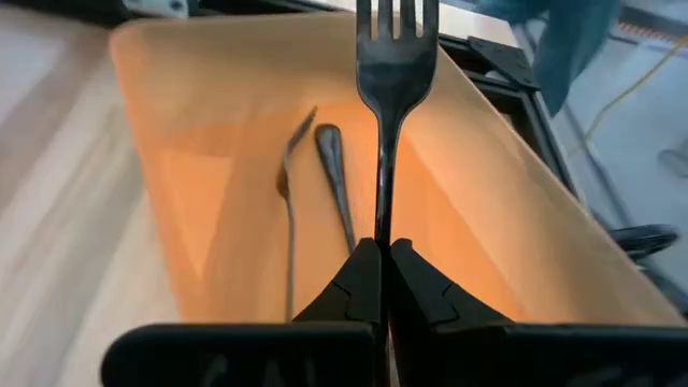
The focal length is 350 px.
closest to cam between the spot at pixel x=219, y=71 and the dark metal fork at x=392, y=74?

dark metal fork at x=392, y=74

closest to cam between the spot at pixel x=245, y=208 and the spot at pixel x=638, y=24?

spot at pixel x=245, y=208

closest to cam between the spot at pixel x=596, y=188 and the spot at pixel x=425, y=58?

spot at pixel x=425, y=58

closest to cam between the spot at pixel x=532, y=128 and the spot at pixel x=68, y=286?

spot at pixel x=68, y=286

Estimate, in the real 3D scene, the distance from the dark metal fork at x=392, y=74 to the spot at pixel x=245, y=208. Answer in centimetres. Digits only.

13

